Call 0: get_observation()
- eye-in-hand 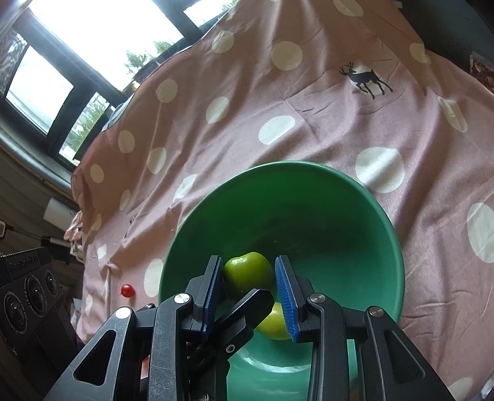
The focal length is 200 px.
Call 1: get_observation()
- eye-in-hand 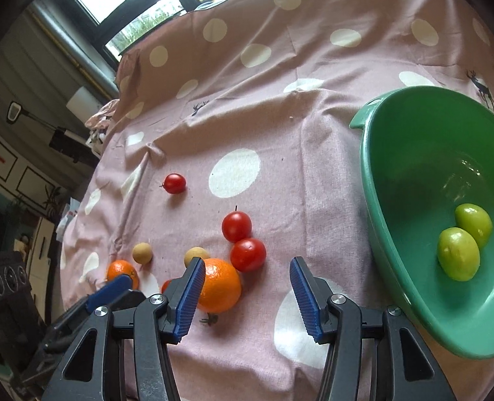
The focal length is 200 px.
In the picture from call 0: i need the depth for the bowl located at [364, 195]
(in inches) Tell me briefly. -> It's about 4.5 inches away.
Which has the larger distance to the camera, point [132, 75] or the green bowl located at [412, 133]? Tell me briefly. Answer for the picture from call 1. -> Point [132, 75], by depth.
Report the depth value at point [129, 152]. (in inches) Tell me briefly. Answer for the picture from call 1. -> 13.9 inches.
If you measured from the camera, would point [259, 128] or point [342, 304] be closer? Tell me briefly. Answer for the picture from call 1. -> Looks like point [342, 304].
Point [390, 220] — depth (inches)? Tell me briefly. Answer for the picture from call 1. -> Close to 5.2 inches.
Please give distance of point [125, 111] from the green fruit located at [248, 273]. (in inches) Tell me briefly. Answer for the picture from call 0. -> 24.1 inches
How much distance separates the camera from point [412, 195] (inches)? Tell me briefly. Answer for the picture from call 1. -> It's about 5.3 inches away.
